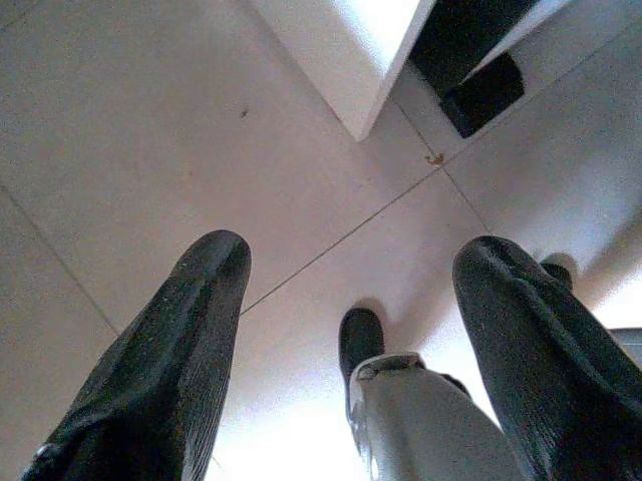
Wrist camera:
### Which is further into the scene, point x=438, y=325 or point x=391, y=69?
Point x=438, y=325 is the farther one.

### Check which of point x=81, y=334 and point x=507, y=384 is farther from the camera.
Point x=81, y=334, I'd say.

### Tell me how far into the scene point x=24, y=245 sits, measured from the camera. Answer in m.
I'd say 0.620 m.

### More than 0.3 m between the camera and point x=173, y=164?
Yes

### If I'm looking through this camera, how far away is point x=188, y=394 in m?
Estimated at 0.061 m.

